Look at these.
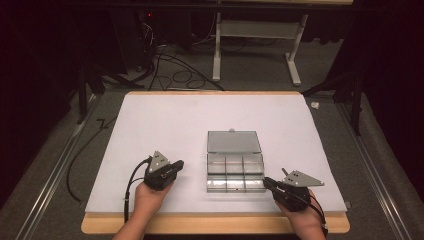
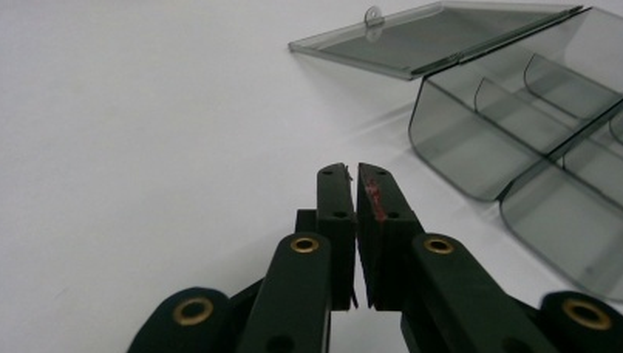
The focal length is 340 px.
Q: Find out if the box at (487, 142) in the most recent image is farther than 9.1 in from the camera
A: no
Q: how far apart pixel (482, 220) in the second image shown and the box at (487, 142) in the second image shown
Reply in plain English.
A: The estimated distance from the box at (487, 142) in the second image shown to pixel (482, 220) in the second image shown is 1.6 in.
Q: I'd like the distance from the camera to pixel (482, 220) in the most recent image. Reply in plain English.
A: In camera coordinates, pixel (482, 220) in the most recent image has a depth of 6.4 in.
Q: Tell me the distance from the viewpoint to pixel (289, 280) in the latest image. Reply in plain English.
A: The picture puts pixel (289, 280) in the latest image at a depth of 2.4 in.
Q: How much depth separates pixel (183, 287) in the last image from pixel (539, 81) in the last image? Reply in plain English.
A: From the viewpoint, pixel (539, 81) in the last image is farther than pixel (183, 287) in the last image by approximately 4.4 in.
